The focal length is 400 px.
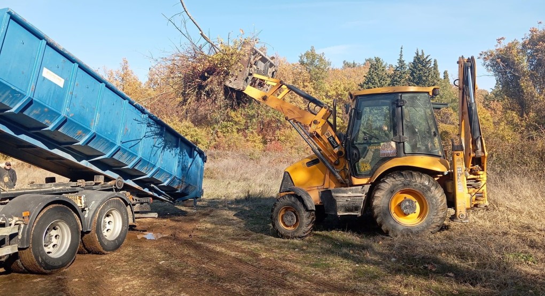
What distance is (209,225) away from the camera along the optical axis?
8953 millimetres

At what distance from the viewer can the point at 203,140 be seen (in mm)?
23281

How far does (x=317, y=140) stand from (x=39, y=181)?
13.2 meters

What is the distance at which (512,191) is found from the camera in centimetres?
852

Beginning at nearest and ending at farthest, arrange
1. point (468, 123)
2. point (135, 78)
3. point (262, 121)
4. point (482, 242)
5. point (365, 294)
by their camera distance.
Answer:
point (365, 294) → point (482, 242) → point (468, 123) → point (262, 121) → point (135, 78)

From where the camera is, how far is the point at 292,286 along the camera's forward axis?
4766mm

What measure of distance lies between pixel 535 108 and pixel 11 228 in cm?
2131

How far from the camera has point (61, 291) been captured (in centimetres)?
469

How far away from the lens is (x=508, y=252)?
17.3 ft

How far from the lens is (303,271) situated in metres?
5.32

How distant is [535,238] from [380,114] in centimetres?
302

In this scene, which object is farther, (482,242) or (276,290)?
(482,242)

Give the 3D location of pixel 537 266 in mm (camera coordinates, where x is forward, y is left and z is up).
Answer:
(4805, -3166, -1422)

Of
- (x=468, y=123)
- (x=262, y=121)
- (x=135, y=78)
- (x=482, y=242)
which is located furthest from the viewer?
(x=135, y=78)

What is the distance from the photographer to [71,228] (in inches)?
227

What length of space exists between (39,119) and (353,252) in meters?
4.92

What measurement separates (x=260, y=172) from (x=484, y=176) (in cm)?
1268

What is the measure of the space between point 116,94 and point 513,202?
25.2ft

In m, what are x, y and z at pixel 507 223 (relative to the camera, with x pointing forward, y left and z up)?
(6.91, -4.05, -1.29)

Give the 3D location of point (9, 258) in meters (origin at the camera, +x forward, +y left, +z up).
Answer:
(5.11, 3.35, -1.40)

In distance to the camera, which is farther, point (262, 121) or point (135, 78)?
point (135, 78)

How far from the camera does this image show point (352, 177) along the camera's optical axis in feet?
23.9

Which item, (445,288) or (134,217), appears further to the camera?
(134,217)
